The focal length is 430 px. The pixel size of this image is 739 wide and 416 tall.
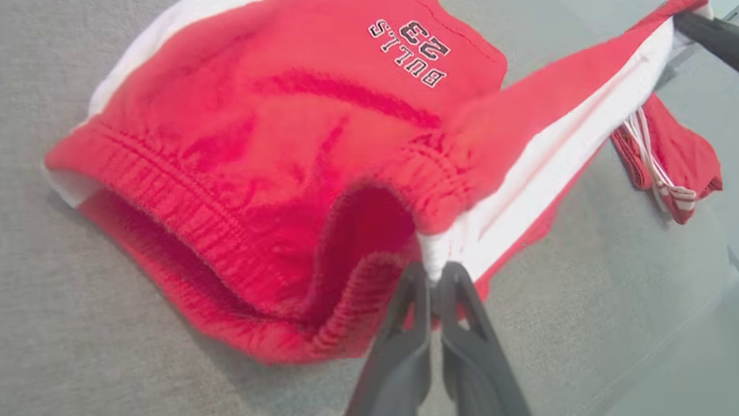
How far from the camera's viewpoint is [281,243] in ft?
0.611

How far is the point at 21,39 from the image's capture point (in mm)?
206

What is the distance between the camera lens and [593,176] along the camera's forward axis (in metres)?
0.408

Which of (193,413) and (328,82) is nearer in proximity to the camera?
(193,413)

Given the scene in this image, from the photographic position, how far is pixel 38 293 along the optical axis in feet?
0.523

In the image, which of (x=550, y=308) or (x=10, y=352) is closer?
(x=10, y=352)

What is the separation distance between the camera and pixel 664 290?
382mm

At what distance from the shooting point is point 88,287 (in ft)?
0.549

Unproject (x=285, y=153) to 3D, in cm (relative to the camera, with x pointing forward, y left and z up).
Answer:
(21.1, 3.8, 2.5)

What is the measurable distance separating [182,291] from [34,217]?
0.184 ft

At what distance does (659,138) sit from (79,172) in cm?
50.9

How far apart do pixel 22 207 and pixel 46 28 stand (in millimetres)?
92

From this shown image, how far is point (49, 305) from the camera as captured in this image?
0.522ft

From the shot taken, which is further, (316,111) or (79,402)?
(316,111)

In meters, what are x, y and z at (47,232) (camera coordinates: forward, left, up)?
(0.171, 0.114, -0.009)

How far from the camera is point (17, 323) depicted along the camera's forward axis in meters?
0.153

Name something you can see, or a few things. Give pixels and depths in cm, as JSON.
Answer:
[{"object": "table", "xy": [629, 272], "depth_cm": 36.4}]

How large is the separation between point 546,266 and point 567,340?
5.5 cm
